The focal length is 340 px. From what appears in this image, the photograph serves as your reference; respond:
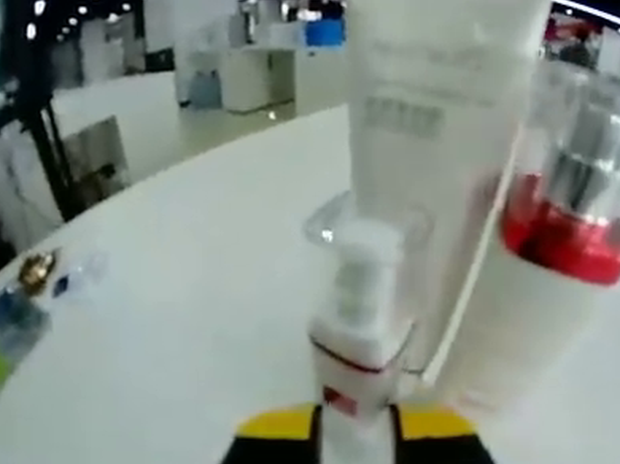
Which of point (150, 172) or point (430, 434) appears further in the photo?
point (150, 172)

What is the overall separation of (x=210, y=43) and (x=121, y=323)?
4.08m

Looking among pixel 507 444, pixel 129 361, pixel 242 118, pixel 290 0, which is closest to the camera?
pixel 507 444

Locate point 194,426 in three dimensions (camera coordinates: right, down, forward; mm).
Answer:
(-67, 103, 151)

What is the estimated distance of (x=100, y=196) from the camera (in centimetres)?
181.3

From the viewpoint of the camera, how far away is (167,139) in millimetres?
1796

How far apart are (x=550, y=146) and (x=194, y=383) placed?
0.661 ft

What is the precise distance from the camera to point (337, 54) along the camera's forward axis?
2403 mm

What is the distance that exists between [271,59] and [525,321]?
388.3 cm

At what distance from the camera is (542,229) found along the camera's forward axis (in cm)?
6.8

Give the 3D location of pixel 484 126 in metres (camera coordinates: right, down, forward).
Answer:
(0.044, -0.029, 0.075)

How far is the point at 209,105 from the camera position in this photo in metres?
3.79

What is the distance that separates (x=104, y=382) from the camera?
0.563 ft

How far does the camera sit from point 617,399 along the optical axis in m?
0.12

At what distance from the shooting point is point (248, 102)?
349.4 cm

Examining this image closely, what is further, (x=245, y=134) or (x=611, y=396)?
(x=245, y=134)

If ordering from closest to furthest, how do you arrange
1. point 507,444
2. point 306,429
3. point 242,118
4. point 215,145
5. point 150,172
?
1. point 306,429
2. point 507,444
3. point 150,172
4. point 215,145
5. point 242,118

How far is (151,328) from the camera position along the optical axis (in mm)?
210

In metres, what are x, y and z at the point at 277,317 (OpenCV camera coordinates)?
(-0.022, 0.056, 0.215)

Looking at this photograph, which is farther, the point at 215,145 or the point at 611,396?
the point at 215,145

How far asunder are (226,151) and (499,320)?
44.8 centimetres

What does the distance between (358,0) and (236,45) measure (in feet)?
13.09

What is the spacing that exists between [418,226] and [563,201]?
44 millimetres
